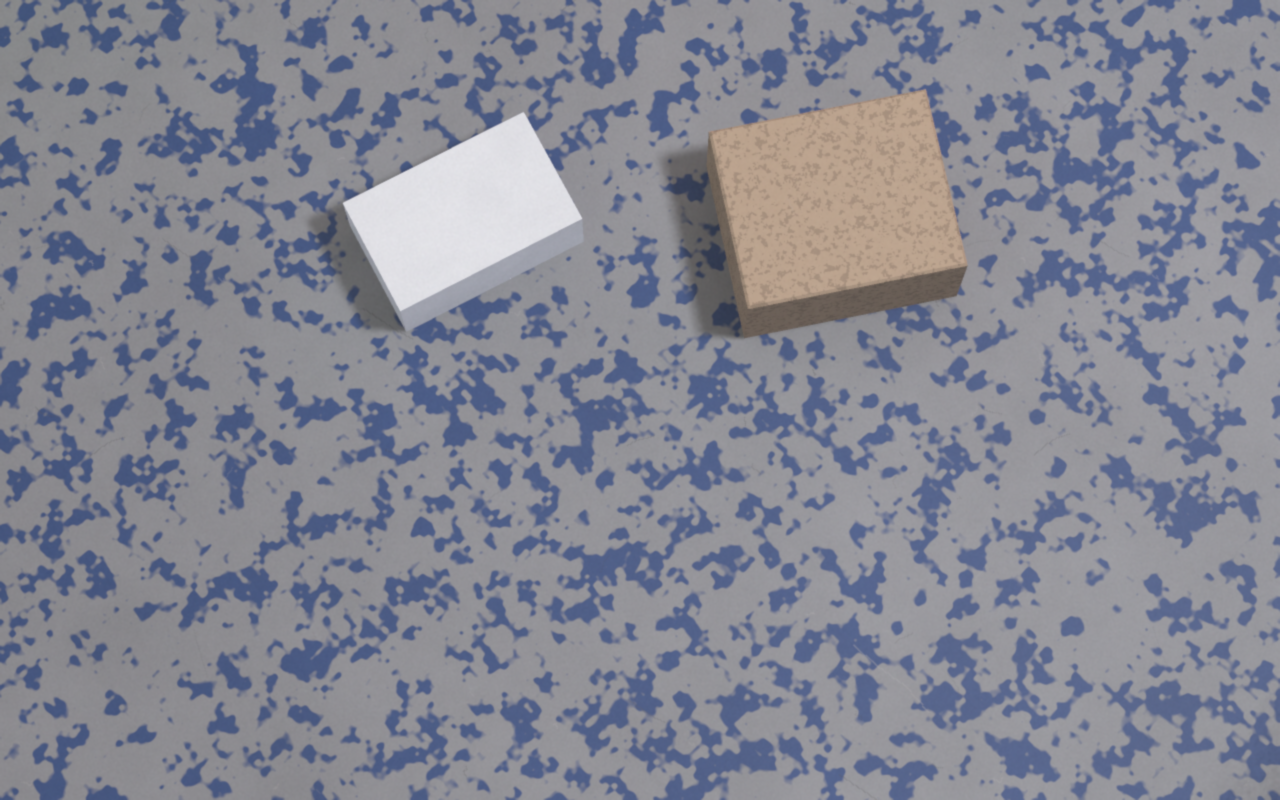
Tell me the distance from the camera to the box at pixel <835, 213>. (Unit: centimeters) Reply in plain English. The estimated depth of the box at pixel <835, 213> from the camera is 91.2cm.
Is the camera more than 46cm away from the block at pixel <465, 221>? (yes/no) Yes.
How far is the spot at <257, 270> from where the picture was taken (centimeters)? Reply in plain English. Looking through the camera, the spot at <257, 270> is about 94.4cm away.
Estimate, in the real 3D scene, the distance from the box at pixel <835, 213> to the block at pixel <465, 221>. (Unit: centimeters) Reply in plain English. The estimated distance from the block at pixel <465, 221> to the box at pixel <835, 213> is 11.0cm.
How far into the scene is the spot at <859, 267>, counting from the camera (centimeters)? Reply in plain English. From where the picture was taken, the spot at <859, 267> is about 90.8cm away.
Checking: how far is the spot at <805, 201> from the spot at <830, 217> (centimeters)? Reply in plain English. The 3D distance between the spot at <805, 201> and the spot at <830, 217> comes to 0.9cm.
